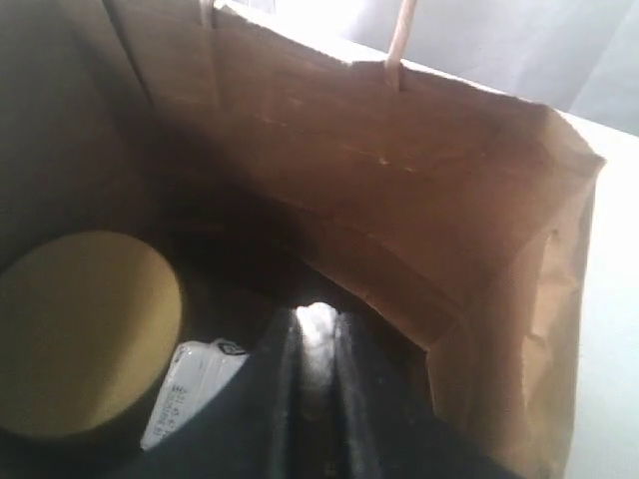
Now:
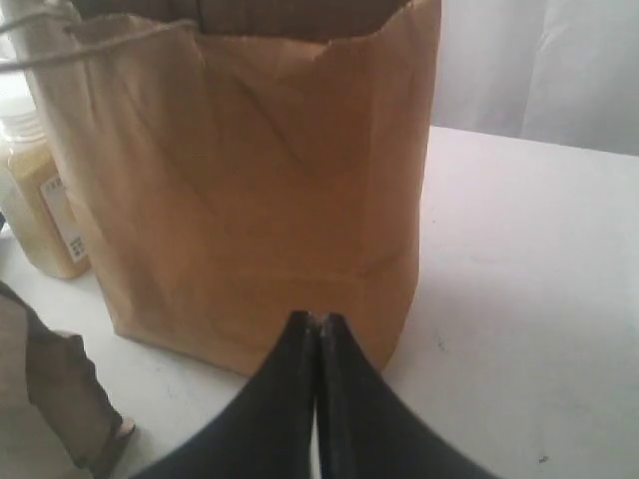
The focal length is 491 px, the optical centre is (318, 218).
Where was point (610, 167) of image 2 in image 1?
out of view
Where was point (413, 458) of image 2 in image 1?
on the gripper
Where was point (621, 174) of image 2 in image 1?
out of view
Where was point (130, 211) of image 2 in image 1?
out of view
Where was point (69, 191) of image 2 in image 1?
out of view
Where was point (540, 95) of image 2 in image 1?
[618, 49]
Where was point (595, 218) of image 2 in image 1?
out of view
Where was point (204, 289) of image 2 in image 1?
out of view
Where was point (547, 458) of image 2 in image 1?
out of view
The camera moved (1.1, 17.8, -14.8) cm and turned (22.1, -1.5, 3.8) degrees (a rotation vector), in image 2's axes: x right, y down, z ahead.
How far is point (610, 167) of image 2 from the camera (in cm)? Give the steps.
In image 1: out of view, so can't triangulate
Depth ≈ 58.1 cm
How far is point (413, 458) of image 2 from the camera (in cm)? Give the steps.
In image 1: it moves with the camera, so can't triangulate
Depth ≈ 6.4 cm
